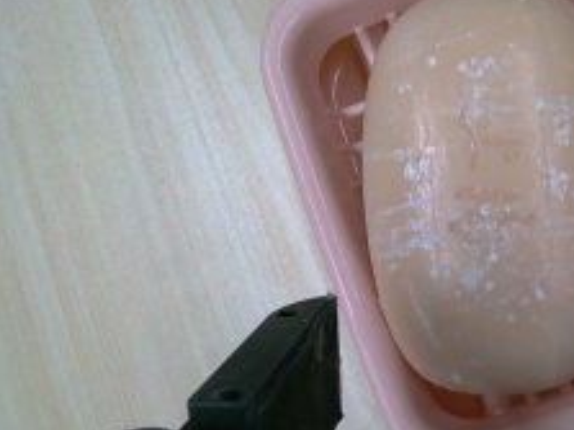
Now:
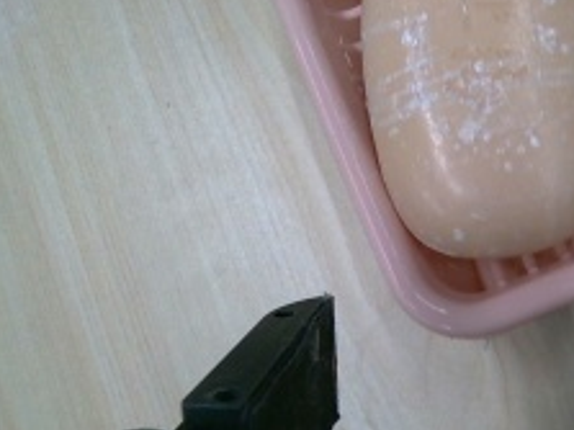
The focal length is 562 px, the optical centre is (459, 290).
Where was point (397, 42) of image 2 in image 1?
[399, 174]
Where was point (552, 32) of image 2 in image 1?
[564, 176]
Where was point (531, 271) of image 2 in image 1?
[532, 402]
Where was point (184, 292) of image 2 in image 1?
[173, 377]
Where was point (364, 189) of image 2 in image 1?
[360, 315]
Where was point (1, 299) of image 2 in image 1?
out of view
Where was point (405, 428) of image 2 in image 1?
out of view
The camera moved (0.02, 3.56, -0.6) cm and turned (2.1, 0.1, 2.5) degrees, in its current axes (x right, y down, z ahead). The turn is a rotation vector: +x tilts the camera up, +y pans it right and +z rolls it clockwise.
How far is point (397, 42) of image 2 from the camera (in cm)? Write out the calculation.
Match in image 1: (399, 174)
Lens distortion: small
Without the rotation = (399, 174) rotated by (-2.1, -0.1, -2.5) degrees = (394, 198)
Parallax in y = 198 - 42 = 156 px
Pixels from centre = 198 - 290 = -92 px
Depth = (focal length × move down - pixels from centre × move ahead) / parallax = (562 × 3.56 - (-92) × (-0.6)) / 156 = (2000.72 - 55.2) / 156 = 1945.52 / 156 = 12.5 cm
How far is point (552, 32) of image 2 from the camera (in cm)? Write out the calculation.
Match in image 1: (564, 176)
Lens distortion: small
Without the rotation = (564, 176) rotated by (-2.1, -0.1, -2.5) degrees = (558, 193)
Parallax in y = 193 - 32 = 161 px
Pixels from centre = 193 - 290 = -97 px
Depth = (focal length × move down - pixels from centre × move ahead) / parallax = (562 × 3.56 - (-97) × (-0.6)) / 161 = (2000.72 - 58.2) / 161 = 1942.52 / 161 = 12.1 cm
